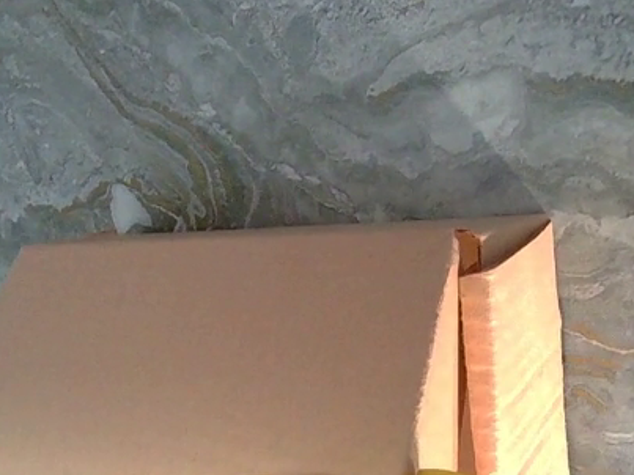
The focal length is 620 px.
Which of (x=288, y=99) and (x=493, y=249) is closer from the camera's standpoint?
(x=493, y=249)

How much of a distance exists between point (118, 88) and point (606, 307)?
0.534 feet

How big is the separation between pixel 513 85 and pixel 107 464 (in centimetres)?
11.5

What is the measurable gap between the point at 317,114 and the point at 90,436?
95 mm

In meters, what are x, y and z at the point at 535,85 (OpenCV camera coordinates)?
(0.046, -0.032, 0.129)

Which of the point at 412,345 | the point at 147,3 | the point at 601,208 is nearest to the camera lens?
the point at 412,345

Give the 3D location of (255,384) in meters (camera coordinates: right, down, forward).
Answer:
(-0.012, 0.028, 0.115)

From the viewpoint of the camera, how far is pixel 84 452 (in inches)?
5.03

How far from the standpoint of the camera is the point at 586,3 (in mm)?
120

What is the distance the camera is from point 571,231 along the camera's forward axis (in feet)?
0.43

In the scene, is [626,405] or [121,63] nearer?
[626,405]

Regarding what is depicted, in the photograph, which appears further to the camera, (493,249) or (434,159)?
(434,159)

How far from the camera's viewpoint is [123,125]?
0.21m

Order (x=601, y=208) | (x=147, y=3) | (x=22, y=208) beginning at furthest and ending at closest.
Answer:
(x=22, y=208) → (x=147, y=3) → (x=601, y=208)

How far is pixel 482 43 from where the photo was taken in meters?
0.13

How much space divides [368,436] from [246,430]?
2.5 centimetres

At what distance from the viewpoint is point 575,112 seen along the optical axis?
0.12 meters

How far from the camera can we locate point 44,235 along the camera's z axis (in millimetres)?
260

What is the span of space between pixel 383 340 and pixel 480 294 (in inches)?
0.81

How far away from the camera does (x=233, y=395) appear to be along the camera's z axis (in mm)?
116

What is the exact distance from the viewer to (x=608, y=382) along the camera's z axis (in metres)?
0.14

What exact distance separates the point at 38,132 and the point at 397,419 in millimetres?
200

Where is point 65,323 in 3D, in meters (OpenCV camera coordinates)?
(-0.063, 0.022, 0.156)
